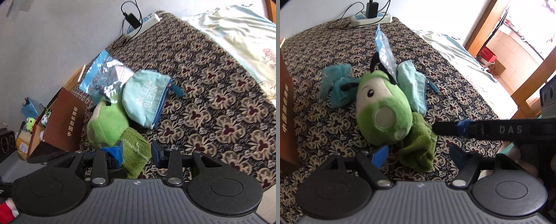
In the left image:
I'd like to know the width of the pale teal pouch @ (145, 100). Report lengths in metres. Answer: 0.07 metres.
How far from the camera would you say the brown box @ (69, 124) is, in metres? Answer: 0.34 metres.
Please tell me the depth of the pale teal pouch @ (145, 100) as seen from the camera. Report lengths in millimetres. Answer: 227 millimetres.
